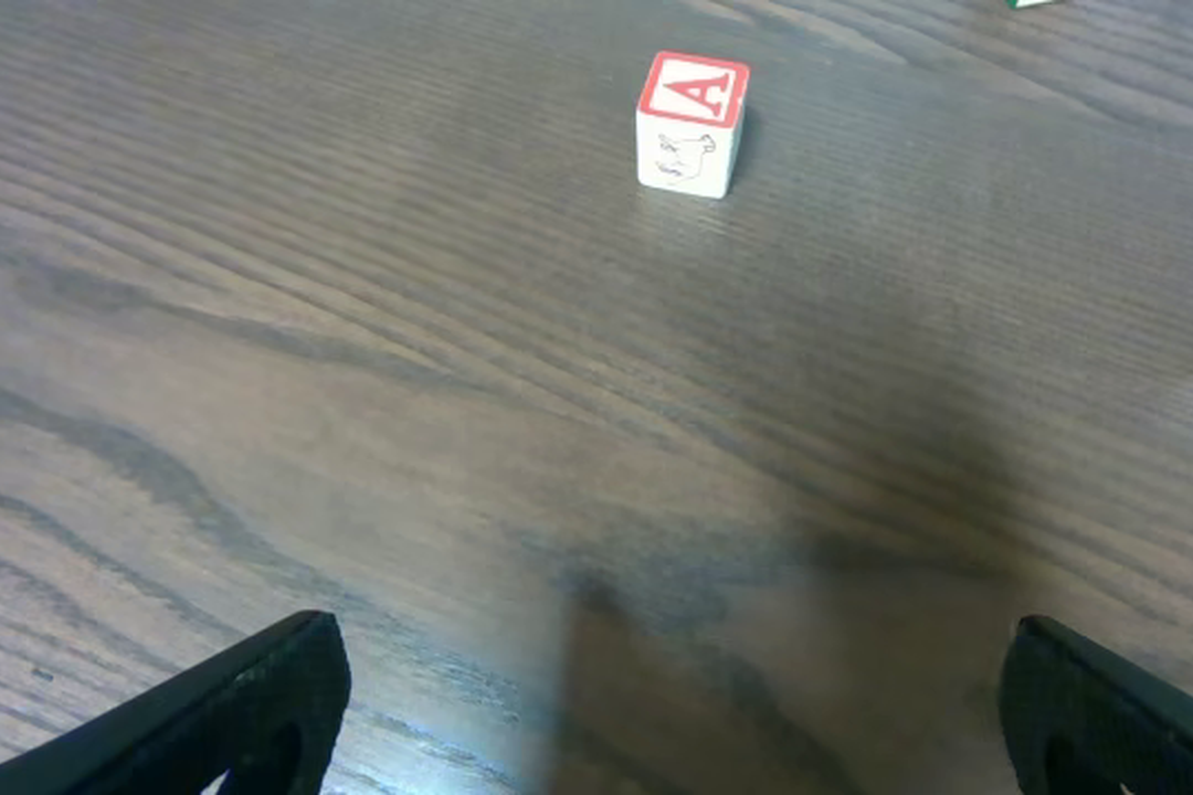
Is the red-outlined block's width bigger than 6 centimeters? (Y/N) N
